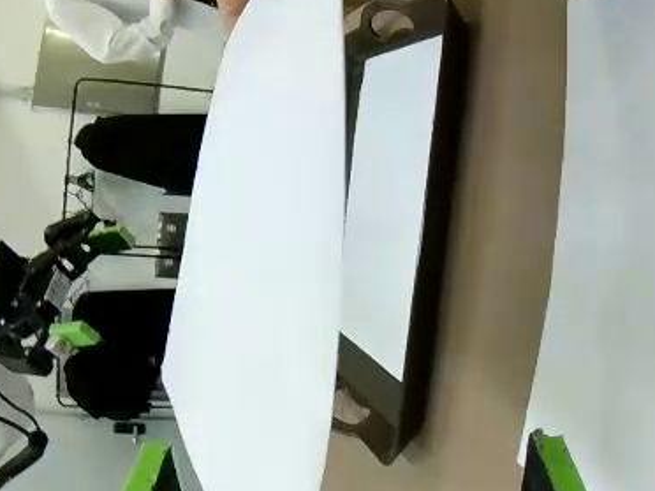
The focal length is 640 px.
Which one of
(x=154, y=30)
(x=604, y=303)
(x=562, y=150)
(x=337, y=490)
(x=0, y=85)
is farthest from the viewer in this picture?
(x=0, y=85)

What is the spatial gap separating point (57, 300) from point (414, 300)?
0.300 m

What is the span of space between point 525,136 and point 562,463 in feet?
1.023

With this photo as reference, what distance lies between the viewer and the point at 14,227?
156.72 inches

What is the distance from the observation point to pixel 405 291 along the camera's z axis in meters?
0.549

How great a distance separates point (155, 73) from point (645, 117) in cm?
414.2

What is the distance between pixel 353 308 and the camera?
0.662m

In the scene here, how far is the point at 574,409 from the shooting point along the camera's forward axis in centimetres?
33.2

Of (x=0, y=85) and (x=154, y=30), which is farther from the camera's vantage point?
(x=0, y=85)

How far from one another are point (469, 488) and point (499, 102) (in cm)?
27.8

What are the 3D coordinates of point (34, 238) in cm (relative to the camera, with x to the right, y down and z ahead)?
(-199.3, -5.5, 401.9)

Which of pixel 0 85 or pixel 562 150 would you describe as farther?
pixel 0 85

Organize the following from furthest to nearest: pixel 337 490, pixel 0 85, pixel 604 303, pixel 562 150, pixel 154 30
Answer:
pixel 0 85 → pixel 154 30 → pixel 337 490 → pixel 562 150 → pixel 604 303

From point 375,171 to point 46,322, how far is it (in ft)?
1.126

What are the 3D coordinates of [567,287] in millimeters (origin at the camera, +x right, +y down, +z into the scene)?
(138, 24, 348)

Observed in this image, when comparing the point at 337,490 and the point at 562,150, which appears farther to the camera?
the point at 337,490

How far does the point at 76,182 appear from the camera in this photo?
3960 mm

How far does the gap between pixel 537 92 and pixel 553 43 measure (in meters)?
0.034

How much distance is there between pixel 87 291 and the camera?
160.86 inches

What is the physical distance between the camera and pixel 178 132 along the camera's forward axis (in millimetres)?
3834

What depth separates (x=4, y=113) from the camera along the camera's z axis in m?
3.892

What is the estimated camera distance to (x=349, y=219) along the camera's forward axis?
2.251 feet

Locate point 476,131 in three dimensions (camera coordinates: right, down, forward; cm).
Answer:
(11.0, -8.5, 45.8)
